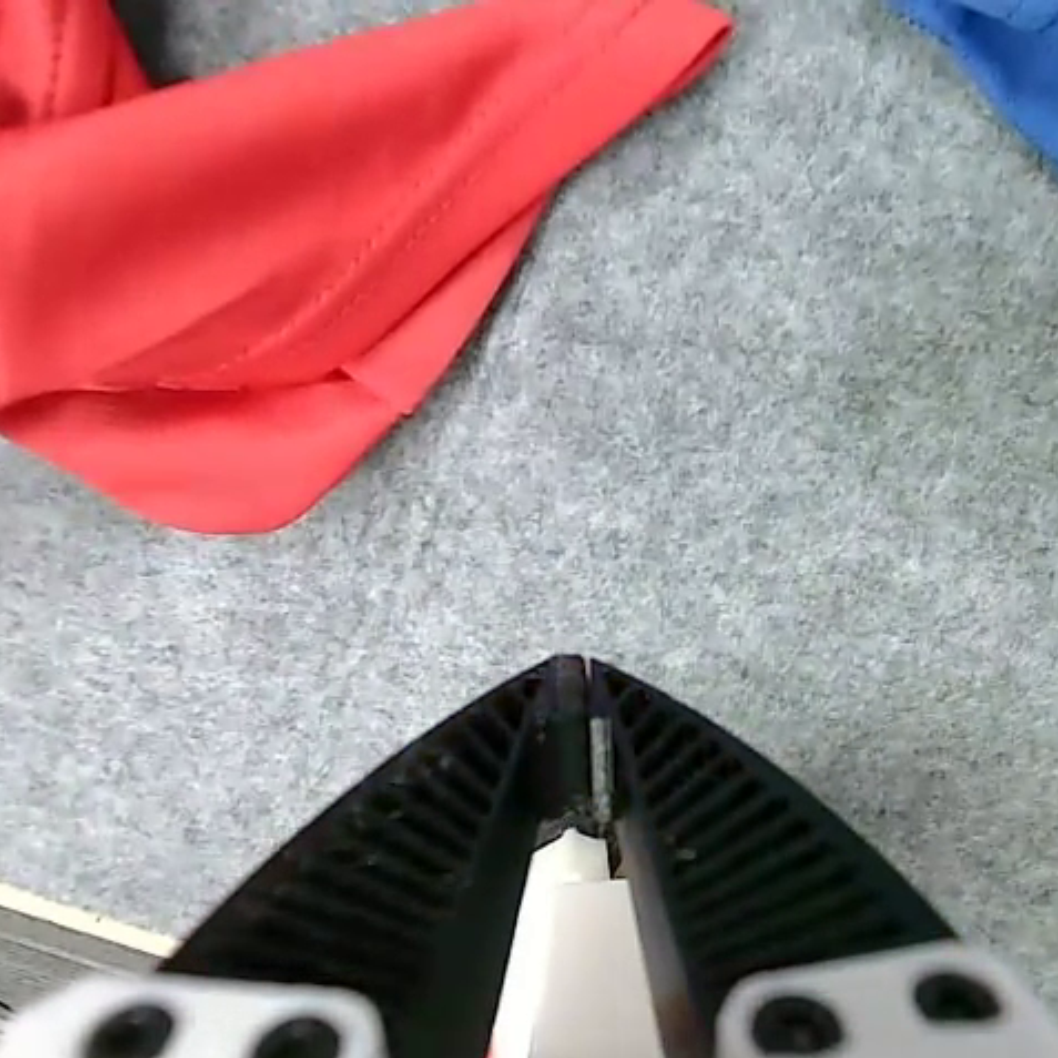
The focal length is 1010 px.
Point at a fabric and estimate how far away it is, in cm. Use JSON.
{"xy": [211, 278], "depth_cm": 15.2}
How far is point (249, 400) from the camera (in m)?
0.181
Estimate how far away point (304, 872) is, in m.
0.092
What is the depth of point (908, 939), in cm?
8.4
